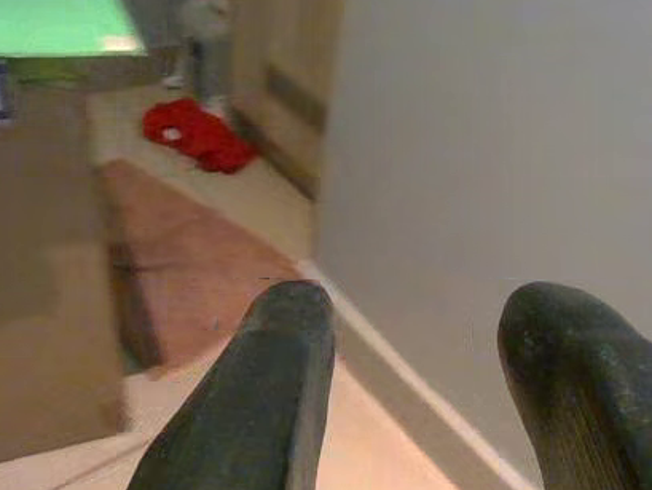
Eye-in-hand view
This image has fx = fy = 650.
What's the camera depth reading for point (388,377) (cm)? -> 91.9
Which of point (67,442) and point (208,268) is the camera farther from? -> point (208,268)
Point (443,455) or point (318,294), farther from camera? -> point (443,455)
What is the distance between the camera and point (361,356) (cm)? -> 95.6
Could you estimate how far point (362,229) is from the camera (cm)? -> 89.6
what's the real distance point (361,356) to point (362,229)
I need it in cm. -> 19.6
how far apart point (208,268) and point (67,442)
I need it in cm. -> 35.0
